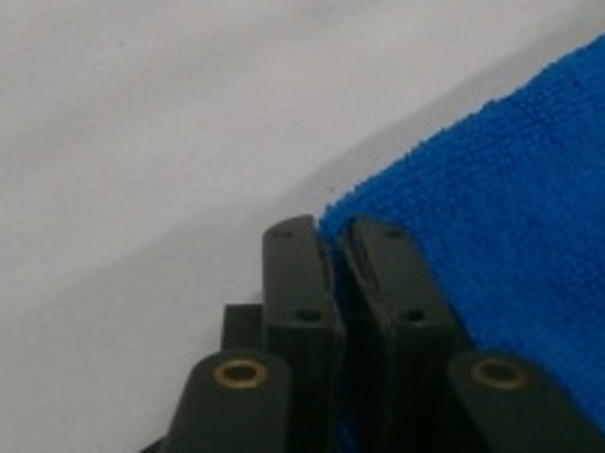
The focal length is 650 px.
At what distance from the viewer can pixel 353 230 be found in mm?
94

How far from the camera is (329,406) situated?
7.7cm

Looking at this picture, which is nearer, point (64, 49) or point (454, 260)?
point (454, 260)

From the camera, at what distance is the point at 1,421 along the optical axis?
97 mm

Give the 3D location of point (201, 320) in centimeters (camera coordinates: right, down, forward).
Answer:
(-1.8, 1.6, 11.2)

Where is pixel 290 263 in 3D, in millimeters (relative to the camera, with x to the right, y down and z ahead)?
(-2, 5, 86)

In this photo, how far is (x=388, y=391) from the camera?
2.93 inches

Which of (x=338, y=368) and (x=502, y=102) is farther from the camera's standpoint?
(x=502, y=102)

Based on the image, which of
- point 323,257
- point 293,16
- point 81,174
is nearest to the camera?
point 323,257

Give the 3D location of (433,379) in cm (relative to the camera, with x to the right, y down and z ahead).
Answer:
(1.5, 1.8, 7.4)

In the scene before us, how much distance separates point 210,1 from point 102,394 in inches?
3.51

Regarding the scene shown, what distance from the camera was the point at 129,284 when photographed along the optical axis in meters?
0.112

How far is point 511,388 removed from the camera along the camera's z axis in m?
0.067

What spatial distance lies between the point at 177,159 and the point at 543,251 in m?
0.068

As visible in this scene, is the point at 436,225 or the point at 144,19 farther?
the point at 144,19

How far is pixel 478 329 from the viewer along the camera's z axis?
0.331ft

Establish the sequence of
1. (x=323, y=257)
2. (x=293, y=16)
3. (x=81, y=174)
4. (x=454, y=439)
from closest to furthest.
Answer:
(x=454, y=439) < (x=323, y=257) < (x=81, y=174) < (x=293, y=16)

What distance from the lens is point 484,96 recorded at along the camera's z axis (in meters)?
0.151

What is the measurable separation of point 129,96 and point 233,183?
28mm

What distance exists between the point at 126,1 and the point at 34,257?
0.062 meters

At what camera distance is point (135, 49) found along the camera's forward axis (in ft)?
0.440

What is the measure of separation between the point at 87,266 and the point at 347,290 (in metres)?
0.049
